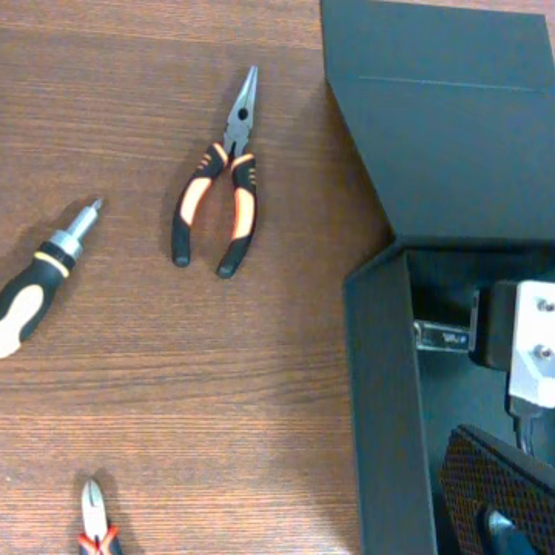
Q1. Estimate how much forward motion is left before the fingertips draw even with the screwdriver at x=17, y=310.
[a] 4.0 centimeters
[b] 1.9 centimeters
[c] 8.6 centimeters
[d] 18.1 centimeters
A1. d

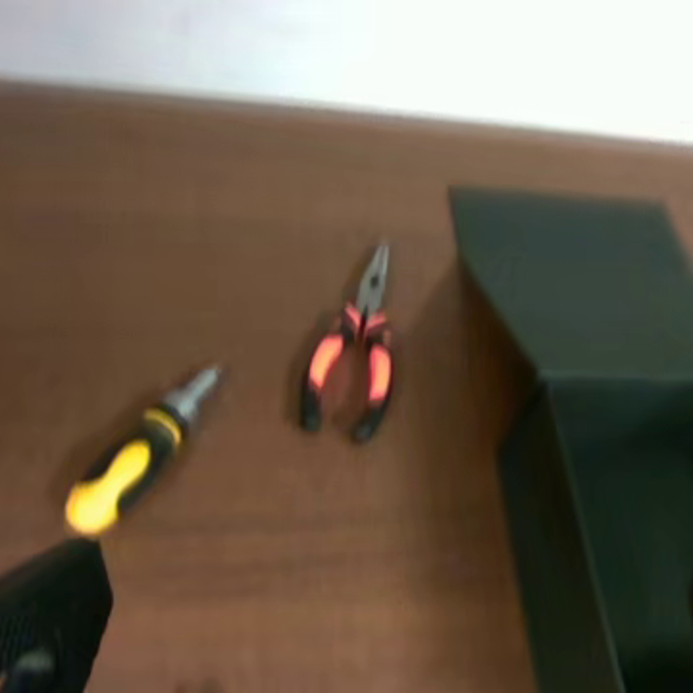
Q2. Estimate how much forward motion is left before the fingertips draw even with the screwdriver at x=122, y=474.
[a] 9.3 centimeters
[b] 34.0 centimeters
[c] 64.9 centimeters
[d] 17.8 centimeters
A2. d

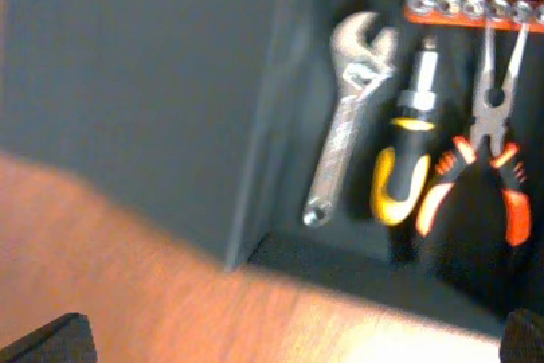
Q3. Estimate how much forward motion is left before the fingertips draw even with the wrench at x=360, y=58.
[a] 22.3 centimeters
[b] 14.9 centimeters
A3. a

